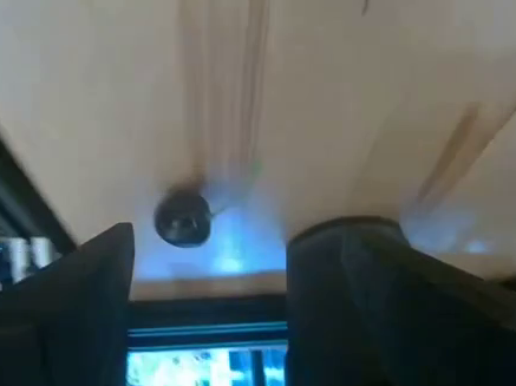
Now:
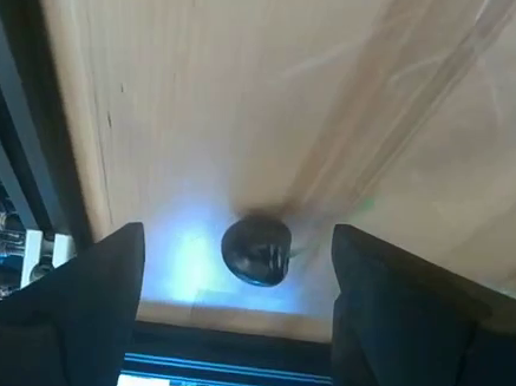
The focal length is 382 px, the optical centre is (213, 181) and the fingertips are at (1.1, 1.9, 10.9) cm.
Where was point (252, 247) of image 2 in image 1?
[176, 217]
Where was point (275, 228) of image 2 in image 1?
[191, 199]
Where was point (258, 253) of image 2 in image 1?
[181, 221]
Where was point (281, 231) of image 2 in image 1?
[197, 200]
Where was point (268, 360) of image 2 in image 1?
[254, 315]
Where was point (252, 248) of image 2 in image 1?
[176, 218]
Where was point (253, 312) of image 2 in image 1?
[223, 276]
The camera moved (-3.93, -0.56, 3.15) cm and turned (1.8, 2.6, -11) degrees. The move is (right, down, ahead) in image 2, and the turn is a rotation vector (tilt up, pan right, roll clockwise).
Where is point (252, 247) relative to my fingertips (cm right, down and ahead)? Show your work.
In image 1: (176, 217)
Lens distortion: small
Corrected for the turn = (176, 217) rotated by (-1.8, -2.6, 11) degrees = (151, 220)
Parallax in x = 151 - 252 = -101 px
Pixels from centre = 151 - 213 = -62 px
Depth = (focal length × move right - pixels from centre × move ahead) / parallax = (382 × (-3.93) - (-62) × 3.15) / (-101) = (-1501.26 - (-195.3)) / (-101) = -1305.96 / (-101) = 12.9 cm
Right of the camera = (x - centre x) × depth / focal length = (252 - 213) × 12.9 / 382 = 1.3 cm
Down from the camera = (y - centre y) × depth / focal length = (247 - 181) × 12.9 / 382 = 2.2 cm
Offset = (right, down, depth) - fingertips = (1.3, 2.2, 12.9) - (1.1, 1.9, 10.9) = (0.2, 0.3, 2.0) cm
Between the fingers? no
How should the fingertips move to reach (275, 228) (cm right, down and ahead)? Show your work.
In image 1: (191, 199)
Lens distortion: small
Corrected for the turn = (191, 199) rotated by (-1.8, -2.6, 11) degrees = (169, 205)
Parallax in x = 169 - 275 = -106 px
Pixels from centre = 169 - 213 = -44 px
Depth = (focal length × move right - pixels from centre × move ahead) / parallax = (382 × (-3.93) - (-44) × 3.15) / (-106) = (-1501.26 - (-138.6)) / (-106) = -1362.66 / (-106) = 12.9 cm
Right of the camera = (x - centre x) × depth / focal length = (275 - 213) × 12.9 / 382 = 2.1 cm
Down from the camera = (y - centre y) × depth / focal length = (228 - 181) × 12.9 / 382 = 1.6 cm
Offset = (right, down, depth) - fingertips = (2.1, 1.6, 12.9) - (1.1, 1.9, 10.9) = (1.0, -0.3, 2.0) cm
Between the fingers? no
